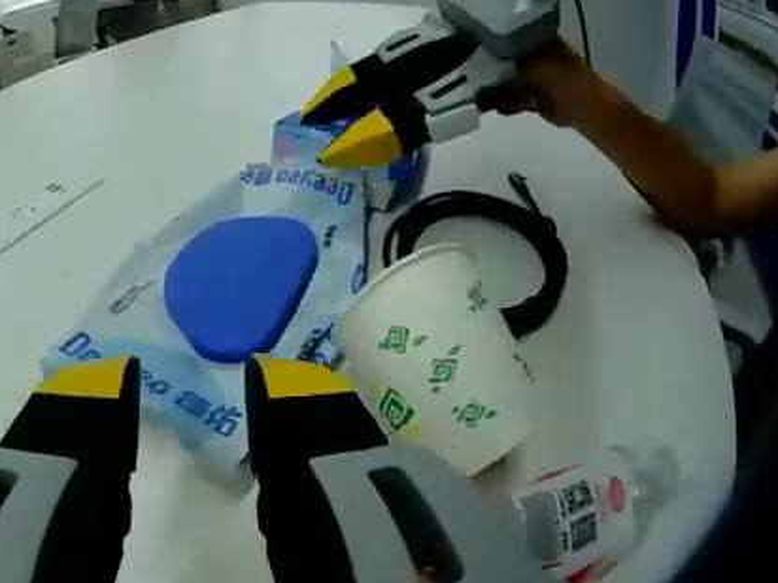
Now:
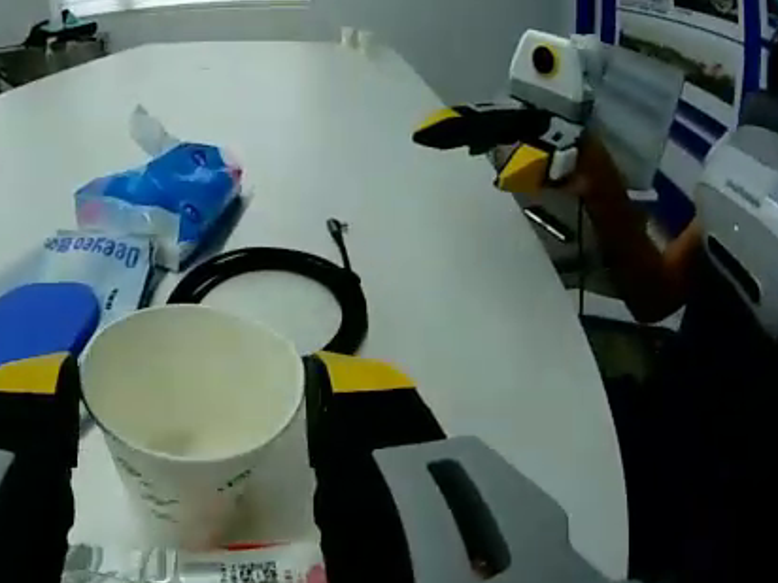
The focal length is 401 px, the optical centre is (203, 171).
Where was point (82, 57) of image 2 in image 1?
[196, 12]
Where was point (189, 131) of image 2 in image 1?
hidden
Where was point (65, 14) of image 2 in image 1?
out of view
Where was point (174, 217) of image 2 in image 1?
hidden
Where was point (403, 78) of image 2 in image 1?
hidden
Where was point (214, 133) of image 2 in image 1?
hidden
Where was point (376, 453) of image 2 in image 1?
on the gripper
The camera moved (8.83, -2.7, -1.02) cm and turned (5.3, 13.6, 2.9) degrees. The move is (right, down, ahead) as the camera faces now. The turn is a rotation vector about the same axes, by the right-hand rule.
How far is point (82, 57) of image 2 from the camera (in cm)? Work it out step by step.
Same point in image 1: (196, 12)
Lens distortion: too large to triangulate
Depth ≈ 214.7 cm
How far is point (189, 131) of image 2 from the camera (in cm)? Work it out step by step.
Same point in image 1: hidden, so can't triangulate
Depth ≈ 60.8 cm
